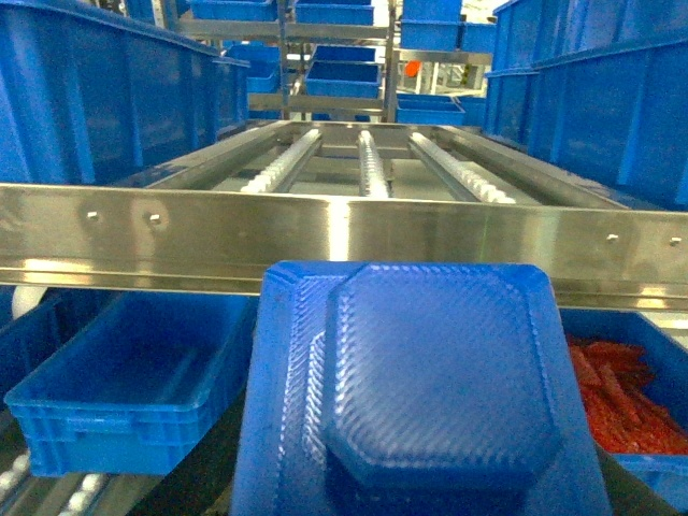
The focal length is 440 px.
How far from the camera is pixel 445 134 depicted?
118.0 centimetres

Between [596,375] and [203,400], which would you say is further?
[596,375]

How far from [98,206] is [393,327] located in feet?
1.268

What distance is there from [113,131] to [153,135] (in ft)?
0.305

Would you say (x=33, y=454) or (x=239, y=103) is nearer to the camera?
(x=33, y=454)

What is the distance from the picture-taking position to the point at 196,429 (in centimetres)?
68.6

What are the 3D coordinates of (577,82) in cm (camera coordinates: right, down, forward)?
(32.3, -26.9, 62.3)

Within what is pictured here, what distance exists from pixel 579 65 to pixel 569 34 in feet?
0.730

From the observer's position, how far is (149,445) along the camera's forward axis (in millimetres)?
699

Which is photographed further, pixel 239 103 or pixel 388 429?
pixel 239 103

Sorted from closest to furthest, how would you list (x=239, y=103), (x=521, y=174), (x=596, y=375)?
(x=521, y=174), (x=596, y=375), (x=239, y=103)

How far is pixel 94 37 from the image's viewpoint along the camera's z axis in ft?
1.321

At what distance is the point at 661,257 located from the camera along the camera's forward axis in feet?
1.311

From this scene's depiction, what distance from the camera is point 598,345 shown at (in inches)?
38.27

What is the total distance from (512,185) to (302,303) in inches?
28.18

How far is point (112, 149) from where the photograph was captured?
0.447 metres

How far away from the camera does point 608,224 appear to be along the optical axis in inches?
15.15

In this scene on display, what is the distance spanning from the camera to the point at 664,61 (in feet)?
1.421

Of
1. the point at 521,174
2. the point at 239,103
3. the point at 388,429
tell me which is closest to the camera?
the point at 388,429

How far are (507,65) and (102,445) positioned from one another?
1149mm

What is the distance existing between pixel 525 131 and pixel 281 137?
0.545 m

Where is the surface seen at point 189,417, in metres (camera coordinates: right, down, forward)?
(-0.254, 0.232, 0.672)

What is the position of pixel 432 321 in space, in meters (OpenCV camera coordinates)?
(0.012, 0.008, 0.065)
